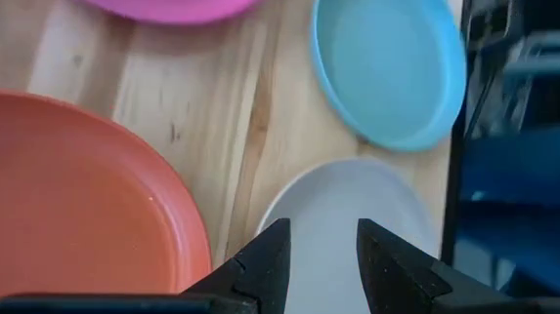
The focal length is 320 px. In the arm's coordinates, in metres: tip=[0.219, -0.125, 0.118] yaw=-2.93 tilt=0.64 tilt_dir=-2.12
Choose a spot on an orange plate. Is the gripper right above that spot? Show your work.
Orange plate: pixel (94, 225)
Where the gripper would land: (229, 220)
Gap right in the picture ≈ -0.082 m
Gap up in the picture ≈ -0.002 m
Picture right, in the arm's axes = (cos(yaw), sin(yaw)) = (cos(-2.93), sin(-2.93)) = (-0.978, -0.210)
Picture up, in the arm's axes = (-sin(yaw), cos(yaw)) = (0.210, -0.978)
Move = gap right × picture right + gap up × picture up = -0.082 × (-0.978, -0.210) + (-0.002) × (0.210, -0.978) = (0.080, 0.019) m
Goal = tip + move = (0.219, -0.125) + (0.080, 0.019) = (0.299, -0.106) m
Length of the move = √(0.080² + 0.019²) = 0.082 m
Lined up (within 0.02 m)? 0.082 ≥ 0.02, so no
